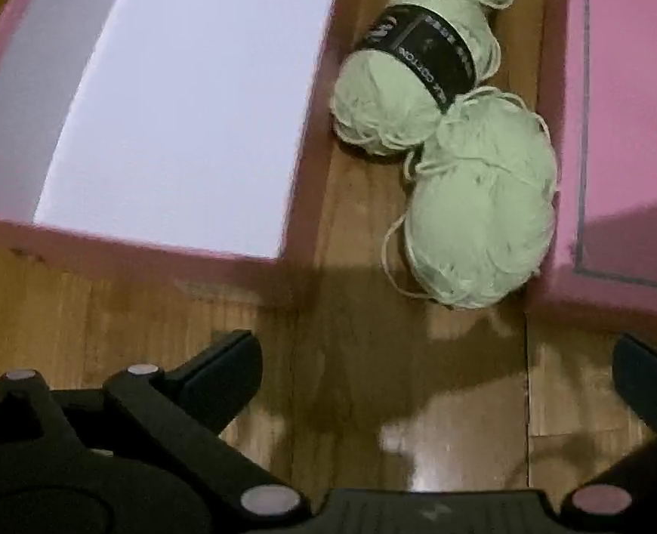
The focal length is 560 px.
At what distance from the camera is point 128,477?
0.225 feet

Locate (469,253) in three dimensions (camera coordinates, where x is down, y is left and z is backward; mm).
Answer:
(-6, -68, -269)

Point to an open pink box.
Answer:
(12, 71)

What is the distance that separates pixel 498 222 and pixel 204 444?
0.221 m

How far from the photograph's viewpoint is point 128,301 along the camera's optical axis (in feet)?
1.095

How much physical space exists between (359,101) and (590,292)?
15.9 centimetres

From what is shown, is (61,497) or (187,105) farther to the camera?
(187,105)

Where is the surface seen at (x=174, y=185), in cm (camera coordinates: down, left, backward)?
(-5.2, 10.2, -36.1)

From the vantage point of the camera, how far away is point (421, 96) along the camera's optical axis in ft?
0.949

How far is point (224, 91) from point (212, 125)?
0.027 meters

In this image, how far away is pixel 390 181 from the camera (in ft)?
1.076

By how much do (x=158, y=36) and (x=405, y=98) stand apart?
212 millimetres

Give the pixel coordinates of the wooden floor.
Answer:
(442,396)

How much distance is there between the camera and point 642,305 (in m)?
0.265

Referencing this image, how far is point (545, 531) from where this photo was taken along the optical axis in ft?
0.187

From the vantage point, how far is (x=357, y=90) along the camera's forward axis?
297 mm

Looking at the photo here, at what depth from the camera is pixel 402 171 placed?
325 millimetres

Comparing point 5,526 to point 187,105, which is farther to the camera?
point 187,105
